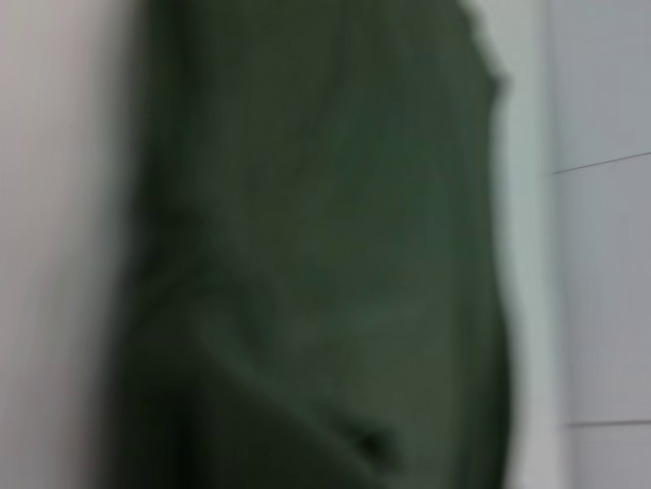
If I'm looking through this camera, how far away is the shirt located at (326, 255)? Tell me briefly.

The estimated depth of the shirt located at (326, 255) from the camera is 30.2 centimetres.

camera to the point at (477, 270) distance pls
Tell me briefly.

The range from the camera to the point at (477, 270) is 52.6 centimetres.

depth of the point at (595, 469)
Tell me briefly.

The point at (595, 469) has a depth from the camera of 82.0 centimetres.

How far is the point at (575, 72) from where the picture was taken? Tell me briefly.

The point at (575, 72) is at a depth of 101.1 centimetres.

